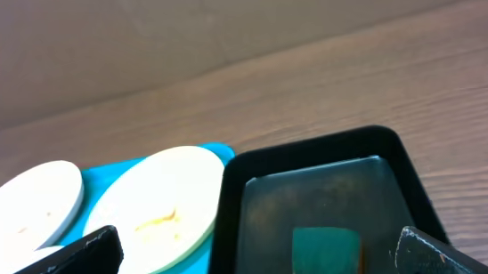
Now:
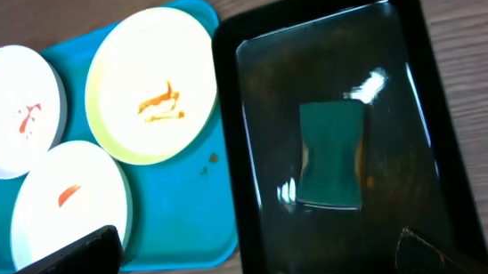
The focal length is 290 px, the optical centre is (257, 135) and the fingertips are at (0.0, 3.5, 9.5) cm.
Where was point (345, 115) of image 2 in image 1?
[338, 240]
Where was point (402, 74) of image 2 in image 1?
[400, 217]
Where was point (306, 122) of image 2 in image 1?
[298, 246]
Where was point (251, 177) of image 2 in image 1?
out of view
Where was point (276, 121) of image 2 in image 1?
[269, 252]
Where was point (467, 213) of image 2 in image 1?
out of view
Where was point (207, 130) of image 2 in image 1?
[195, 256]
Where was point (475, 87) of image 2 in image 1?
[479, 237]
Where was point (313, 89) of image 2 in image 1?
[311, 223]
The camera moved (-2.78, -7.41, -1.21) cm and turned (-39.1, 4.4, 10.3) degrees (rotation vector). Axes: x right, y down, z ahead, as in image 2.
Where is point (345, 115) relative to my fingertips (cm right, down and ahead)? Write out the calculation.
Match in image 1: (338, 240)
Lens distortion: small
With the camera's turn undone = (338, 240) rotated by (39.1, -4.4, -10.3) degrees = (313, 20)
Disparity in y = 20 - 115 = -95 px
Pixels from centre = 20 - 135 = -115 px
Depth = (focal length * move down - pixels from centre * move ahead) / disparity = (290 * (-7.41) - (-115) * (-1.21)) / (-95) = (-2148.9 - 139.15) / (-95) = -2288.05 / (-95) = 24.1 cm
Right of the camera = (x - centre x) * depth / focal length = (345 - 257) * 24.1 / 290 = 7.3 cm
Down from the camera = (y - centre y) * depth / focal length = (115 - 135) * 24.1 / 290 = -1.7 cm
From the fingertips = (right, down, depth) - fingertips = (7.3, -1.7, 24.1) - (0.0, 3.5, 9.5) = (7.3, -5.2, 14.6) cm
Would closing now pinch that exact spot? no
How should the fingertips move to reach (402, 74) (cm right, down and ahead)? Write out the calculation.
Match in image 1: (400, 217)
Lens distortion: small
With the camera's turn undone = (400, 217) rotated by (39.1, -4.4, -10.3) degrees = (376, -16)
Disparity in y = -16 - 74 = -90 px
Pixels from centre = -16 - 135 = -151 px
Depth = (focal length * move down - pixels from centre * move ahead) / disparity = (290 * (-7.41) - (-151) * (-1.21)) / (-90) = (-2148.9 - 182.71) / (-90) = -2331.61 / (-90) = 25.9 cm
Right of the camera ≈ 13.0 cm
Down from the camera ≈ -5.6 cm
From the fingertips = (right, down, depth) - fingertips = (13.0, -5.6, 25.9) - (0.0, 3.5, 9.5) = (13.0, -9.1, 16.4) cm
Would closing now pinch that exact spot? no
